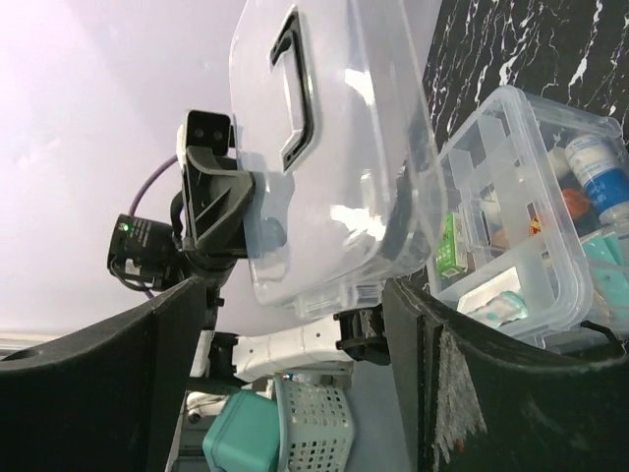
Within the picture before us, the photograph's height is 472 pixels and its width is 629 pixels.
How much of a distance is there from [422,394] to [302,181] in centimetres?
12.1

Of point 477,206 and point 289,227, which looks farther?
point 477,206

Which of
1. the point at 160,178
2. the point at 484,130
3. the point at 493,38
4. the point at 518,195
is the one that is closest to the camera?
the point at 518,195

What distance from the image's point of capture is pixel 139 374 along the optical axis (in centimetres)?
8.7

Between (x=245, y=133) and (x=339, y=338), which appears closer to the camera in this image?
(x=245, y=133)

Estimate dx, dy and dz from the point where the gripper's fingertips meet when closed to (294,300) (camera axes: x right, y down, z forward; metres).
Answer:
(-0.004, 0.017, 0.066)

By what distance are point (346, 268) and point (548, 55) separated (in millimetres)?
453

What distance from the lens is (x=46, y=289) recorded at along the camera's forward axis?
79.1 centimetres

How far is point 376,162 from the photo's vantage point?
0.452ft

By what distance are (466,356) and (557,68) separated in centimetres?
48.7

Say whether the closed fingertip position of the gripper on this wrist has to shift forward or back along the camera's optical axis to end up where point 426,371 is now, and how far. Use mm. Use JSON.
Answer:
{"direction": "back", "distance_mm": 53}

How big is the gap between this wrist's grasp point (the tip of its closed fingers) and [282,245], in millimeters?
69

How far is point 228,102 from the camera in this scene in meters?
0.738

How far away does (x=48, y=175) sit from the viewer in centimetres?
72.2

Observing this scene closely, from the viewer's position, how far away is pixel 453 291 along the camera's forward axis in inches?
14.39

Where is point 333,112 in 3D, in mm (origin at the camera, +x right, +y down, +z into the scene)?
(8, -54, 163)

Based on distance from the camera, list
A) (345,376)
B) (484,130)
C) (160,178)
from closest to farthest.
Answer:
(484,130) → (160,178) → (345,376)

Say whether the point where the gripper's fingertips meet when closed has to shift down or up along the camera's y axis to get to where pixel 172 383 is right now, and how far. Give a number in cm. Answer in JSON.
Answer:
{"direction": "down", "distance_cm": 2.4}

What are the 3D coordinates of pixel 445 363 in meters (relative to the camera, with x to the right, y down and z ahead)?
(0.028, 0.027, 0.083)

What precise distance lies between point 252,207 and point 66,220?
0.664 meters

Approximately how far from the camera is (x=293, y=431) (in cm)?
80.0

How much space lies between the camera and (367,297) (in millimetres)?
174

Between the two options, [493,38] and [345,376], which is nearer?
[493,38]

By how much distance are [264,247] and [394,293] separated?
0.129 m

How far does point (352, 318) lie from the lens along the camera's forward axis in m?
0.559

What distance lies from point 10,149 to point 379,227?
2.695 feet

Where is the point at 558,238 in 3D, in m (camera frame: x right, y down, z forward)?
(0.161, -0.001, 0.254)
